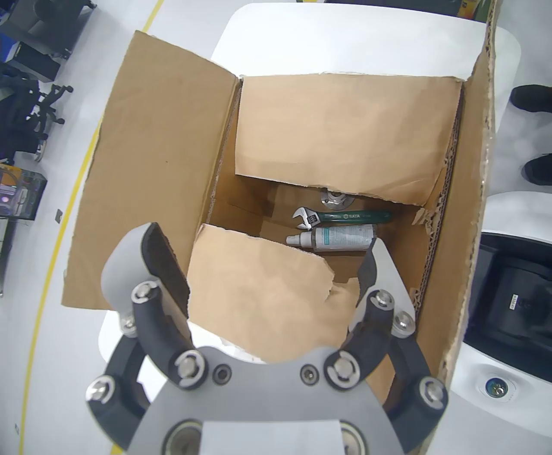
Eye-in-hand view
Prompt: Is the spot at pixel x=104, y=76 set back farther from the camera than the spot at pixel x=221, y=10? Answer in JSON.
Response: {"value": true}

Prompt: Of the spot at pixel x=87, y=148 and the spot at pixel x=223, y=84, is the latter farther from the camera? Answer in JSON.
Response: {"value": false}

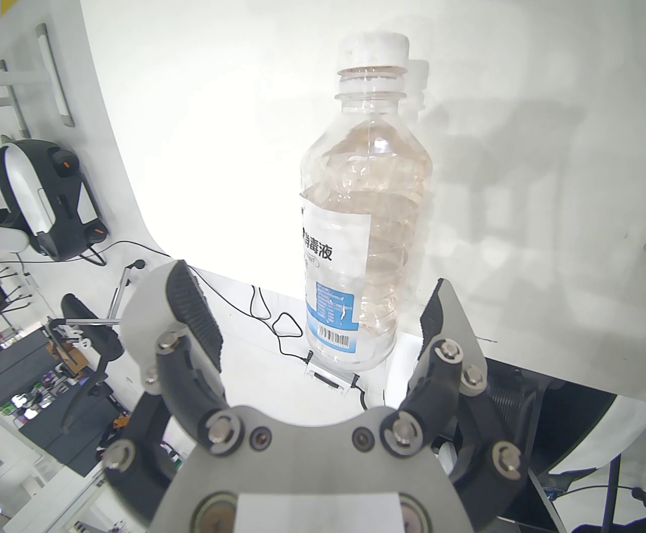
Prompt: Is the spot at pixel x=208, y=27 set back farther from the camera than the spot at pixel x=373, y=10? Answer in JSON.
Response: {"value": true}

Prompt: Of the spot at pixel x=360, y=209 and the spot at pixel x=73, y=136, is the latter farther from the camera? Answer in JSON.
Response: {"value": true}

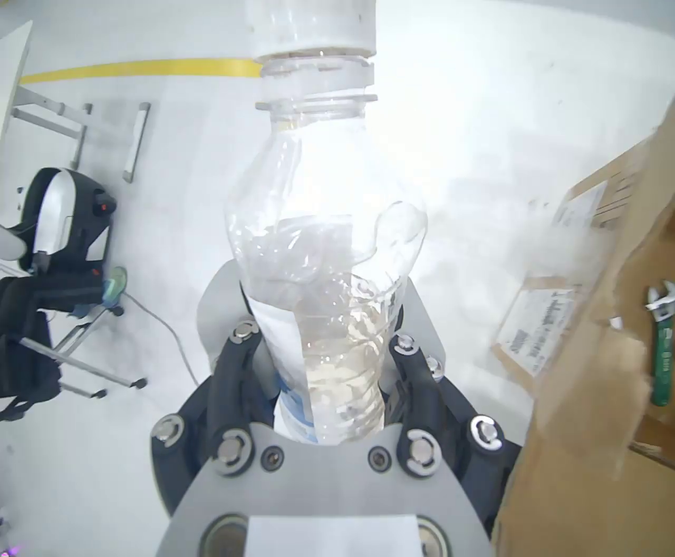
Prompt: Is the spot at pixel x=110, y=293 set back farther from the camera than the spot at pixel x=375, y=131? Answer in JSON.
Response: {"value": true}

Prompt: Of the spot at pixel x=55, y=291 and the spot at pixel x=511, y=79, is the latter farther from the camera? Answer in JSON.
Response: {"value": false}

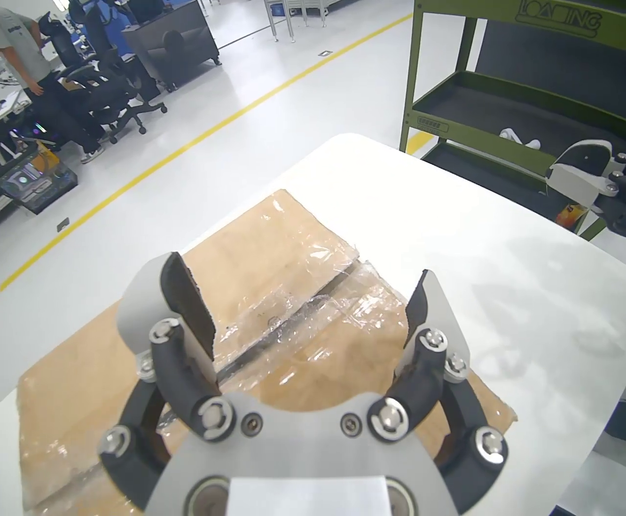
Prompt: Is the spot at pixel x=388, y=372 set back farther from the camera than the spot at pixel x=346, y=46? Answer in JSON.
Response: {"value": false}

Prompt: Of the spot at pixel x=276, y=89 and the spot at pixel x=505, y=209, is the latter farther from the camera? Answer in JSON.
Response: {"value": false}

